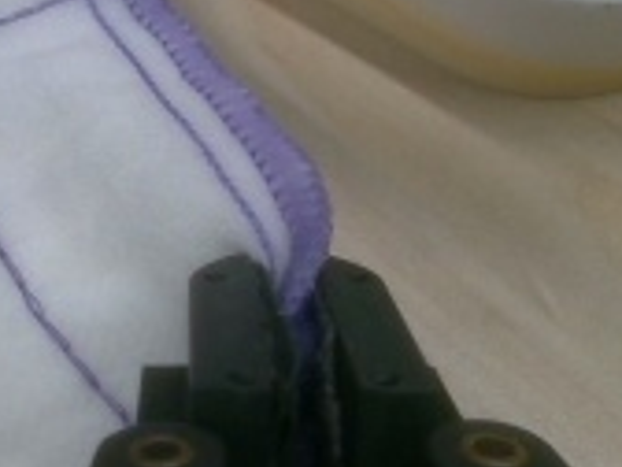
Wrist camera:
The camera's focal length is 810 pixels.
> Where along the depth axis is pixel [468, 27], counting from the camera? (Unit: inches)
Approximately 5.0 inches.
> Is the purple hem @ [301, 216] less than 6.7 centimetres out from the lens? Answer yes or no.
No.
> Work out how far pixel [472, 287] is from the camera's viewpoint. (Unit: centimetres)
Approximately 12.6 centimetres.
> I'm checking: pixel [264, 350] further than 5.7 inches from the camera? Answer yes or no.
No.
